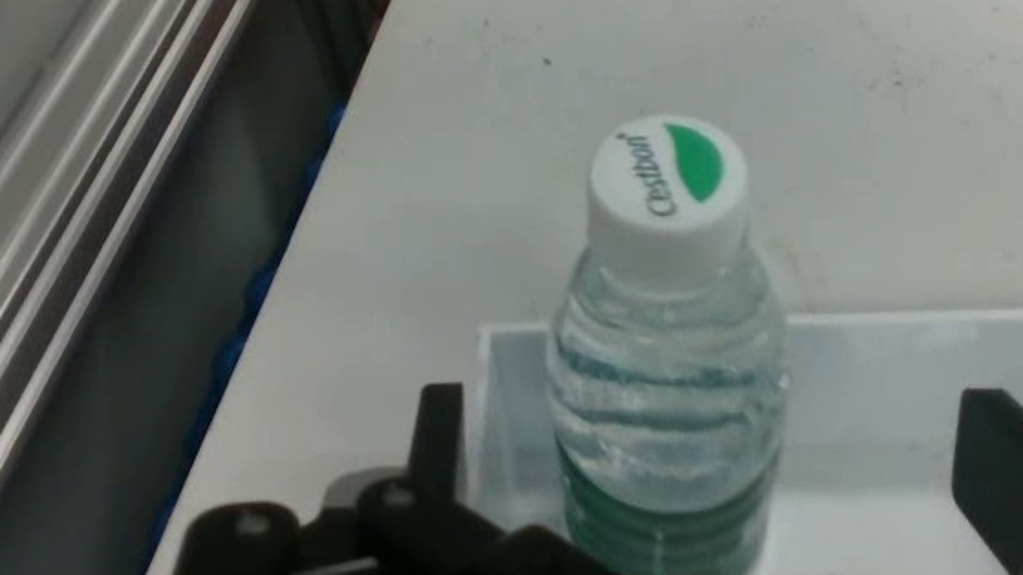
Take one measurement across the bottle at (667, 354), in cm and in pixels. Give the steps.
Real size ≈ 5.6 cm
Opposite edges: (546, 362), (783, 347)
Apparent size = √((783 - 546)² + (362 - 347)²) = 237 px
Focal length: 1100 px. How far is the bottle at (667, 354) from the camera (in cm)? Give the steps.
Distance from the camera = focal length · real size / apparent size = 1100 · 5.6 / 237 = 26.0 cm
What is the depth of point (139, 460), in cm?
75.8
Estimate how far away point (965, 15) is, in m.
0.506
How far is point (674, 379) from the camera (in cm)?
24.7
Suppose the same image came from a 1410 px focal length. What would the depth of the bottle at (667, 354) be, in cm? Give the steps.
Distance from the camera = focal length · real size / apparent size = 1410 · 5.6 / 237 = 33.3 cm
